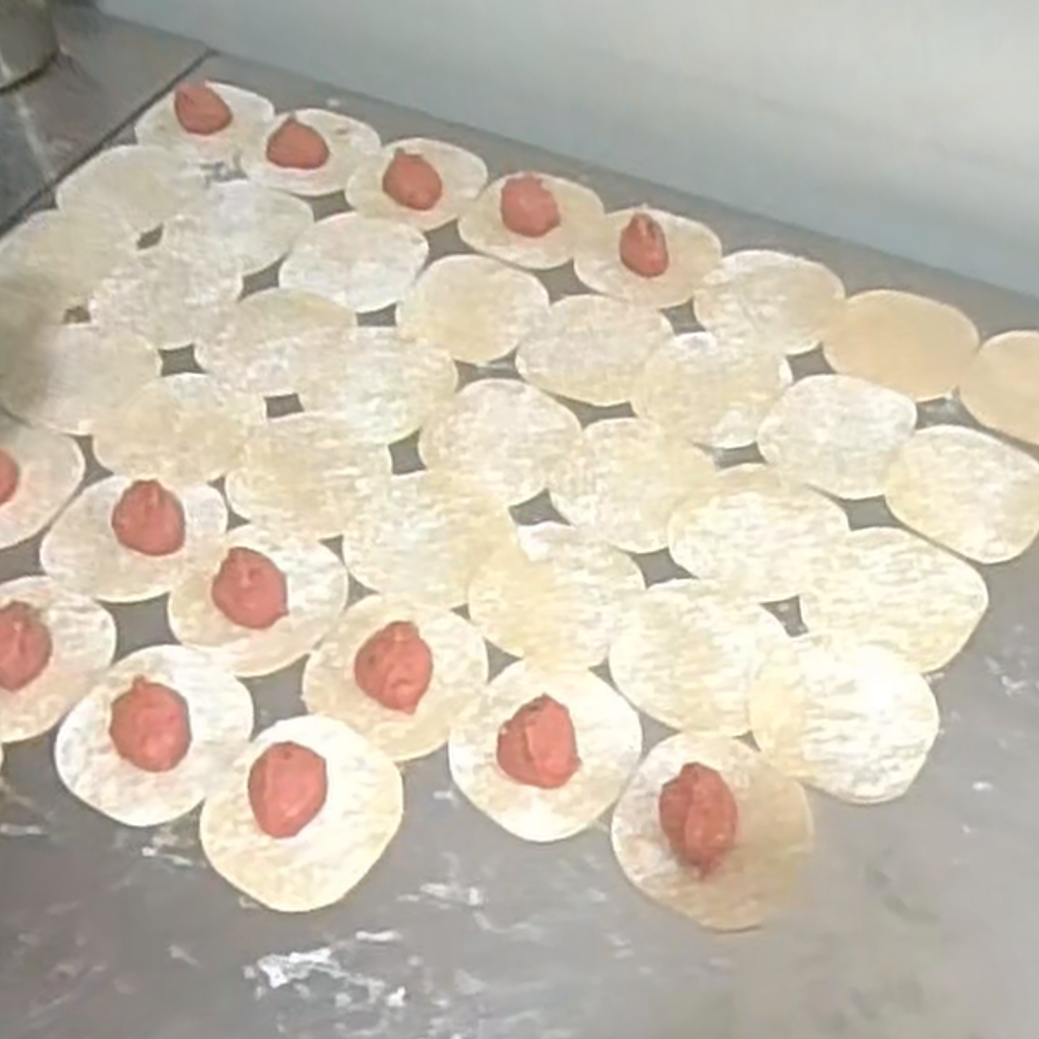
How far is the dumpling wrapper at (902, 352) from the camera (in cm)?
73.4
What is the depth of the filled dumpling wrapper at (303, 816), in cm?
55.0
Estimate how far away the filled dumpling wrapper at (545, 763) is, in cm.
57.0
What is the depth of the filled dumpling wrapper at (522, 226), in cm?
79.2
